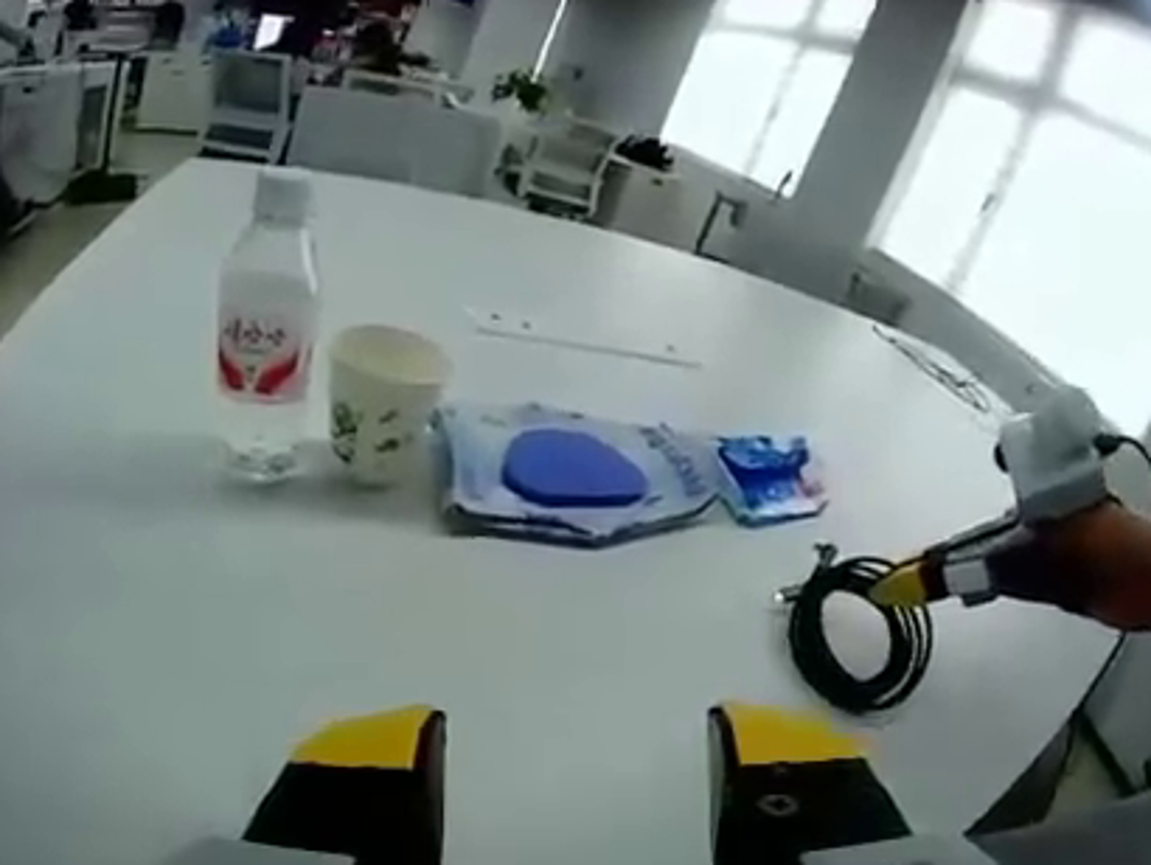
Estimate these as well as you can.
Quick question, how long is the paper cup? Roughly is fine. ~0.10 meters
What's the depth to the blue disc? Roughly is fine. ~0.41 meters
